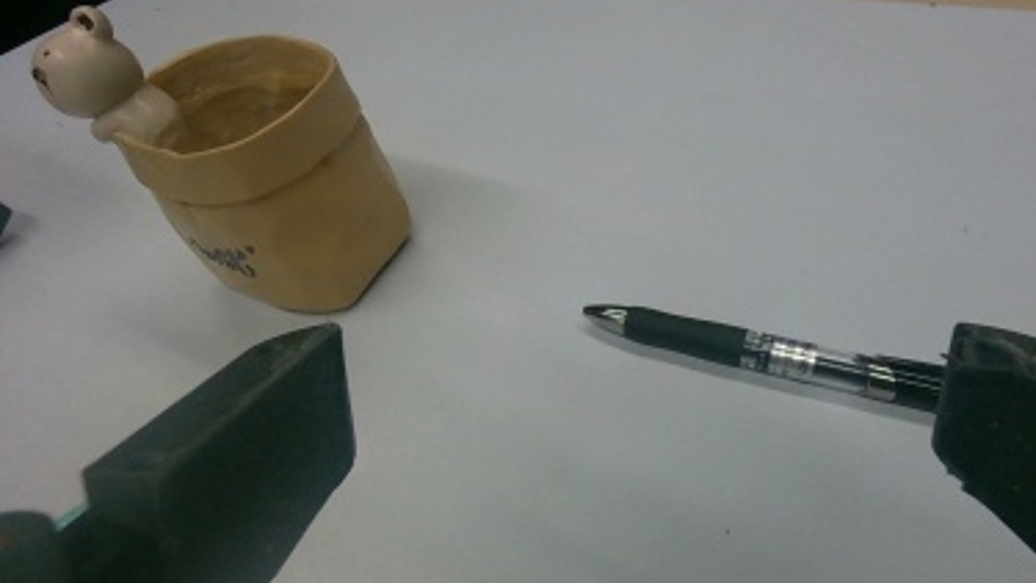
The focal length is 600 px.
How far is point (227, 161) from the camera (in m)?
0.172
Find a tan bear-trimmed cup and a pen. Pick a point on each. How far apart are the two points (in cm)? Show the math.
Tan bear-trimmed cup: pixel (274, 189), depth ≈ 18.3 cm
Pen: pixel (896, 382), depth ≈ 16.7 cm
Offset in the image plane ≈ 19.0 cm
Depth offset = 18.3 − 16.7 = 1.6 cm
Straight-line distance = √(offset in the image plane² + depth offset²) = √(19.0² + 1.6²) = 19.1 cm
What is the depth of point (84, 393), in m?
0.219
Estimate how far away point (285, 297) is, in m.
0.217
